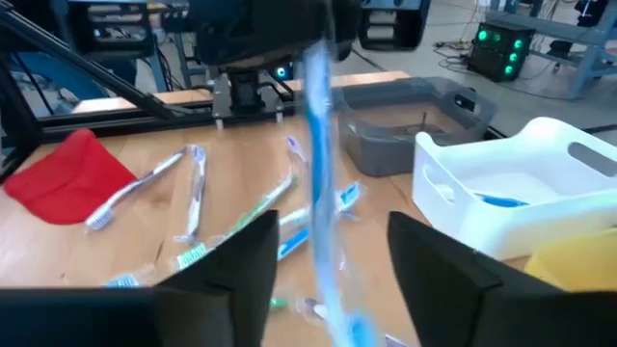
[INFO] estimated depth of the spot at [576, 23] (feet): 9.1
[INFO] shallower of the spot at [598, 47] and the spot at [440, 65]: spot at [598, 47]
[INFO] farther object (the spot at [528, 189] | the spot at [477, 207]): spot at [528, 189]
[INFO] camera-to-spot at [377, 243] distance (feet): 1.1
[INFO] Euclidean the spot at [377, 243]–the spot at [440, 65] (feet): 12.2
